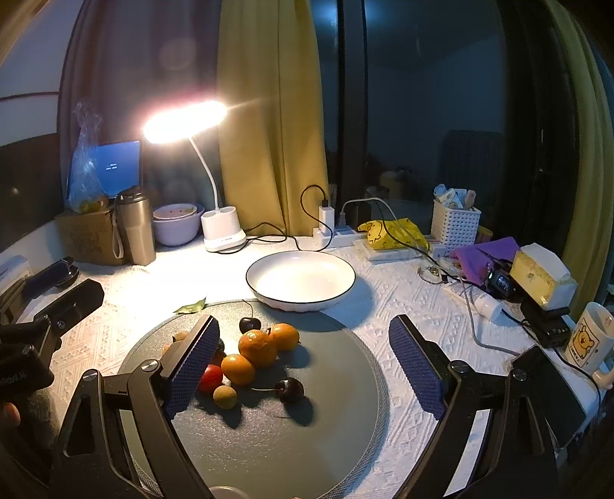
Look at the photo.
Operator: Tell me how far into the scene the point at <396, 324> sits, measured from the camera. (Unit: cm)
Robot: 10.2 cm or so.
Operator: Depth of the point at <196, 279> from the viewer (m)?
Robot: It's roughly 0.412 m from the lens.
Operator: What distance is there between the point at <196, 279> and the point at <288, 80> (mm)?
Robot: Best guess: 458 mm.
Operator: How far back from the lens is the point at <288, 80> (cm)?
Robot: Looks like 42.2 cm.
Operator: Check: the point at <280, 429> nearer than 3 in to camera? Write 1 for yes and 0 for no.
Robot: 0
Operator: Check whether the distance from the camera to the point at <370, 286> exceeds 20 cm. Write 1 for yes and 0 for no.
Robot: 1
